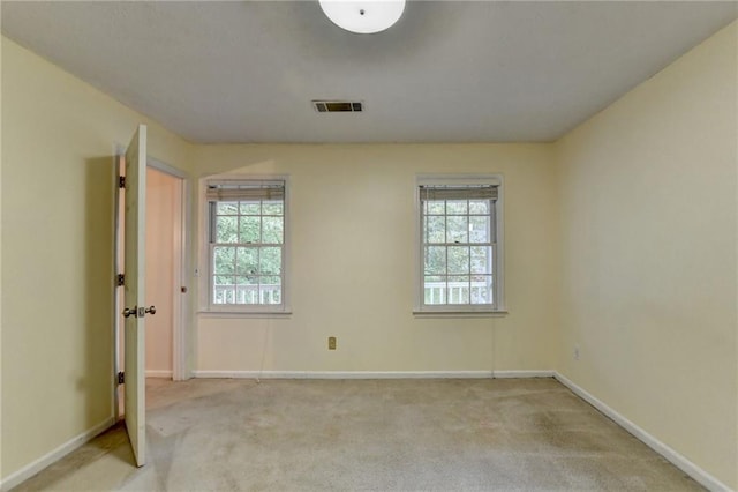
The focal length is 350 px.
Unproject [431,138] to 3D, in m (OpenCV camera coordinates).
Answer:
(0.61, -1.04, 3.36)

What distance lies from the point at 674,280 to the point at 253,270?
3.40m

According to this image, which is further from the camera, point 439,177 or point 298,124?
point 439,177

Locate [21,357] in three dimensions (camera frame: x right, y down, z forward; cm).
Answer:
(-189, 61, 189)

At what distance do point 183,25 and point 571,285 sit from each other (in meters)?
3.52

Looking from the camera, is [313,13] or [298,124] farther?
[298,124]

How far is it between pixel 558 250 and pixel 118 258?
12.6 ft

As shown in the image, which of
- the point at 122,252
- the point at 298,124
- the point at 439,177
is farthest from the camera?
the point at 439,177

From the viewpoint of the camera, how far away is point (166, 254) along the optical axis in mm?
3500

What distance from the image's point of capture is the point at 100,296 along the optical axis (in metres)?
2.39

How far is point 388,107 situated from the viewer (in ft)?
8.76

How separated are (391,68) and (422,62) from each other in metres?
0.19

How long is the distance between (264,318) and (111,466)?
65.7 inches

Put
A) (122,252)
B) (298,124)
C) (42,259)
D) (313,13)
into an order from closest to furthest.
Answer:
(313,13), (42,259), (122,252), (298,124)

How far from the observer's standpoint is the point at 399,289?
3543mm

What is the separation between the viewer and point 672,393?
2.08 metres

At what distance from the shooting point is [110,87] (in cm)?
235

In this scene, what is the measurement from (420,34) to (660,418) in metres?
2.69

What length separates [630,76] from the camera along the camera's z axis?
7.29 ft

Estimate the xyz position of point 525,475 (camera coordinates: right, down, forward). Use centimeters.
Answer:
(88, 129, 196)

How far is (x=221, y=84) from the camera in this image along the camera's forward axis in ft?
7.54

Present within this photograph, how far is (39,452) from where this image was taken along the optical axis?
6.52 feet

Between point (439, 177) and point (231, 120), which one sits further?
point (439, 177)
